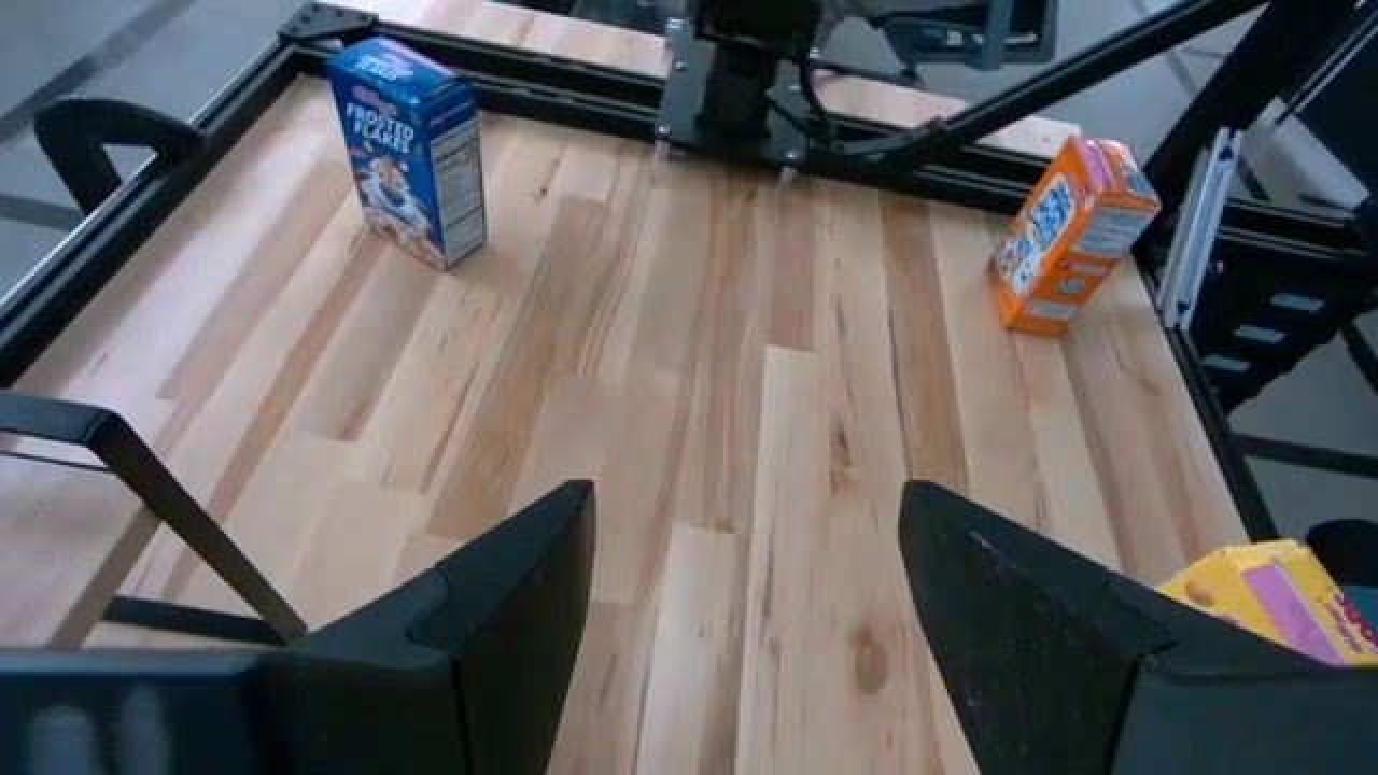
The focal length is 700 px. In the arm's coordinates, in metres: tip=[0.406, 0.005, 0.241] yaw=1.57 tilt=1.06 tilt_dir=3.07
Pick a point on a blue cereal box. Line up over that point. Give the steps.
Blue cereal box: pixel (410, 115)
Where the gripper would land: below the picture
Error right in the picture: about -0.154 m
Error up in the picture: about 0.309 m
Picture right, in the arm's axes = (cos(yaw), sin(yaw)) = (cos(1.57), sin(1.57)) = (0.001, 1.000)
Picture up, in the arm's axes = (-sin(yaw), cos(yaw)) = (-1.000, 0.001)
Move = error right * picture right + error up * picture up = -0.154 * (0.001, 1.000) + 0.309 * (-1.000, 0.001) = (-0.309, -0.154) m
New position = tip + move = (0.406, 0.005) + (-0.309, -0.154) = (0.097, -0.149) m
Distance to move = sqrt((-0.309)^2 + (-0.154)^2) = 0.345 m
Already lined up (within 0.02 m)? 0.345 >= 0.02, so no
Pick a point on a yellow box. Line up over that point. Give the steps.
Yellow box: pixel (1260, 584)
Where the gripper would land: below the picture
Error right in the picture: about 0.227 m
Error up in the picture: about 0.060 m
Picture right, in the arm's axes = (cos(yaw), sin(yaw)) = (cos(1.57), sin(1.57)) = (0.001, 1.000)
Picture up, in the arm's axes = (-sin(yaw), cos(yaw)) = (-1.000, 0.001)
Move = error right * picture right + error up * picture up = 0.227 * (0.001, 1.000) + 0.060 * (-1.000, 0.001) = (-0.060, 0.227) m
New position = tip + move = (0.406, 0.005) + (-0.060, 0.227) = (0.346, 0.232) m
Distance to move = sqrt((-0.060)^2 + 0.227^2) = 0.235 m
Already lined up (within 0.02 m)? 0.235 >= 0.02, so no
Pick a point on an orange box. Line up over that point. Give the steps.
Orange box: pixel (1092, 205)
Where the gripper would land: below the picture
Error right in the picture: about 0.256 m
Error up in the picture: about 0.313 m
Picture right, in the arm's axes = (cos(yaw), sin(yaw)) = (cos(1.57), sin(1.57)) = (0.001, 1.000)
Picture up, in the arm's axes = (-sin(yaw), cos(yaw)) = (-1.000, 0.001)
Move = error right * picture right + error up * picture up = 0.256 * (0.001, 1.000) + 0.313 * (-1.000, 0.001) = (-0.313, 0.256) m
New position = tip + move = (0.406, 0.005) + (-0.313, 0.256) = (0.093, 0.261) m
Distance to move = sqrt((-0.313)^2 + 0.256^2) = 0.404 m
Already lined up (within 0.02 m)? 0.404 >= 0.02, so no
